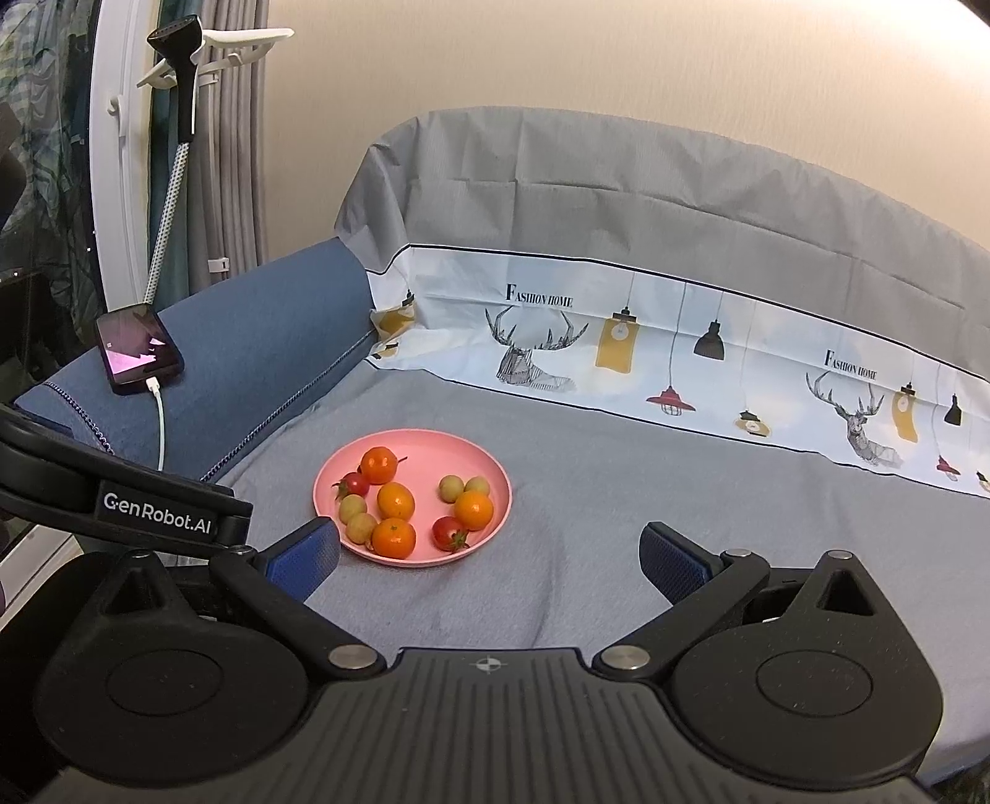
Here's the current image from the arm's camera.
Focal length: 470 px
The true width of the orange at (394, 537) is 4.0 centimeters.
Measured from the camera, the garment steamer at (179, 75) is 53.4 centimeters away.
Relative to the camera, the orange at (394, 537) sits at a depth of 39.2 centimeters.
